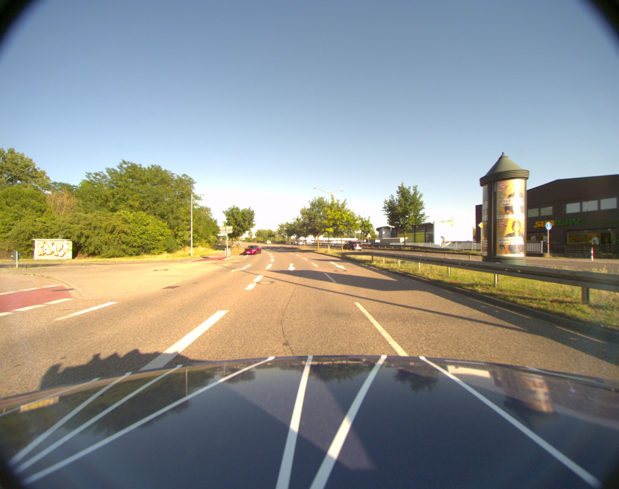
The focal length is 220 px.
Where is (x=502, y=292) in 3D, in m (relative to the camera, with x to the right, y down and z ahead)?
(5.43, 1.28, 6.15)

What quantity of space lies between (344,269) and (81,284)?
1288 centimetres

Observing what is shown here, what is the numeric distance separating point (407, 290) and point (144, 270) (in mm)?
16204

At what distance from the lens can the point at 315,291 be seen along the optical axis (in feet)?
26.3

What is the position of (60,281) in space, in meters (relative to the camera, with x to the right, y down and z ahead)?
(-11.87, 1.65, 10.32)

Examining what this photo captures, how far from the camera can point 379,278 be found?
10.2m

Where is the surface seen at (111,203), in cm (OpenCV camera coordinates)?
(-3103, -674, 3384)

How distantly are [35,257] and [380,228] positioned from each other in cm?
6219

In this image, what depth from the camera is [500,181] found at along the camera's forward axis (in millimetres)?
9710

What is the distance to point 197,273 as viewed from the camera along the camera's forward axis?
43.3 ft

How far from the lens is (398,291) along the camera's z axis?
24.5ft

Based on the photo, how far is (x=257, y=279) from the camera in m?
10.8

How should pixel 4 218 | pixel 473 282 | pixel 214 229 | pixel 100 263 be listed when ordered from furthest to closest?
1. pixel 214 229
2. pixel 4 218
3. pixel 100 263
4. pixel 473 282

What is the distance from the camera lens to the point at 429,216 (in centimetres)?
3067

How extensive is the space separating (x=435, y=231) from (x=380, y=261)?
1418 inches

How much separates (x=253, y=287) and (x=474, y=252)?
22500 mm

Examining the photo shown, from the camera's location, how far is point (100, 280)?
10850 millimetres

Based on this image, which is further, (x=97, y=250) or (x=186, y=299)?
(x=97, y=250)

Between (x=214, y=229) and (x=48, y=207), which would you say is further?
(x=214, y=229)

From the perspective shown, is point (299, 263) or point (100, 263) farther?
point (100, 263)

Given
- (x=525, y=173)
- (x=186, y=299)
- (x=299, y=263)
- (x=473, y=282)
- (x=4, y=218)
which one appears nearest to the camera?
(x=186, y=299)

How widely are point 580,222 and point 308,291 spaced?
32.1 metres

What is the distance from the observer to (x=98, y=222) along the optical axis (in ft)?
77.8
